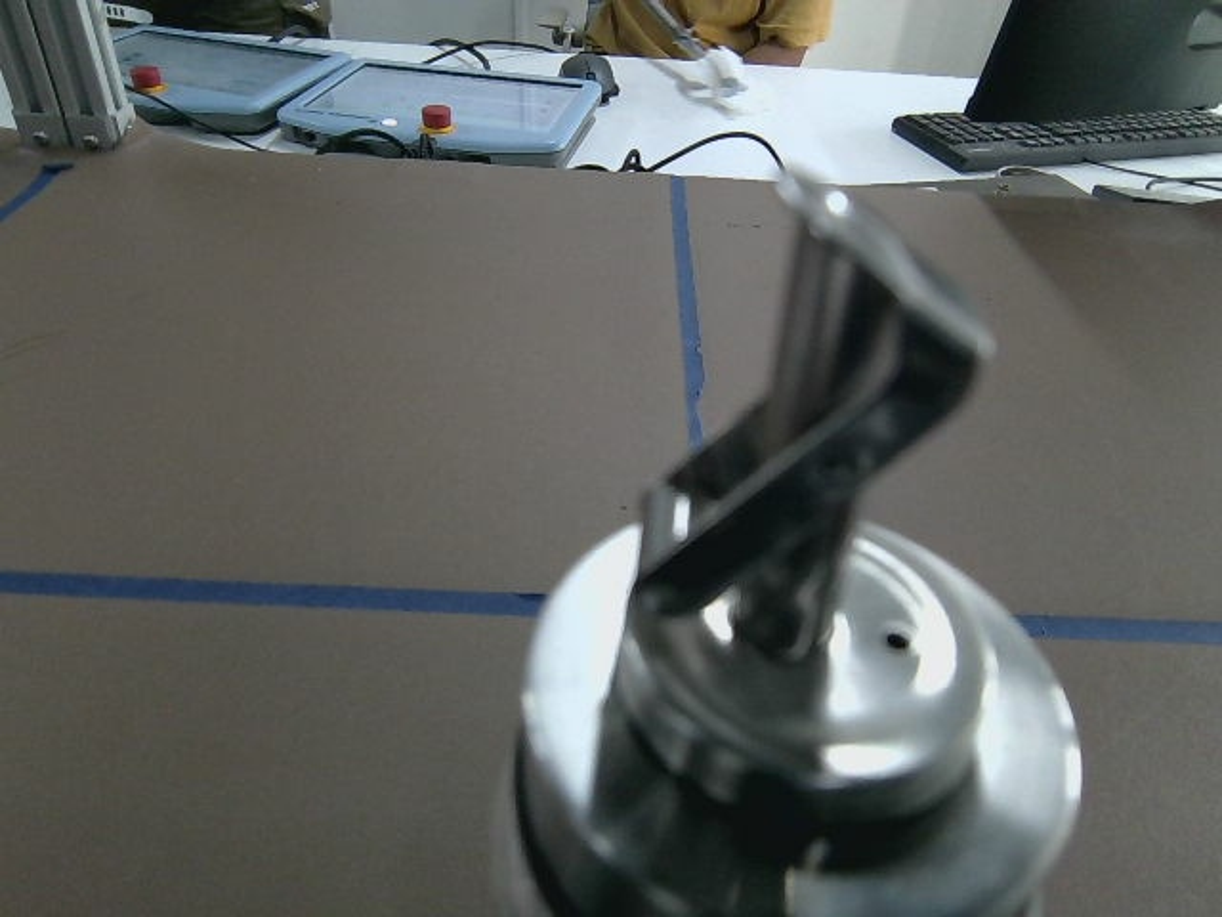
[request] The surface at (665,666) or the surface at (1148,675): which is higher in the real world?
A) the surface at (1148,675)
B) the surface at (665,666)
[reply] B
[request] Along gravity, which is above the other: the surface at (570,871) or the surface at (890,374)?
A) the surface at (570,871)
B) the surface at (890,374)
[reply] B
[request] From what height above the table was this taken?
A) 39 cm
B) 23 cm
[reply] B
